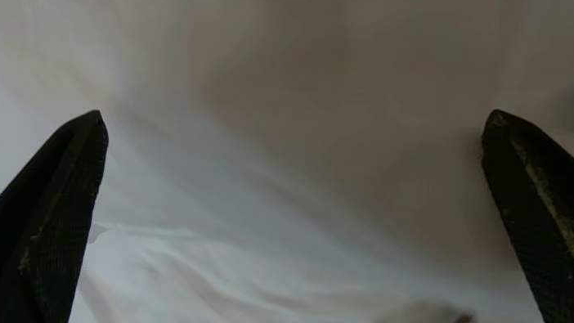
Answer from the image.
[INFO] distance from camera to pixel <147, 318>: 0.492 m.
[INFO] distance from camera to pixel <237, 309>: 0.412 m.
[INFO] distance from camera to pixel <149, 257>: 0.478 m.
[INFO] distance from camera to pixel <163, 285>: 0.469 m.
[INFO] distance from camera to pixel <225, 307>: 0.420 m.
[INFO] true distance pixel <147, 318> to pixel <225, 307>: 0.114 m.
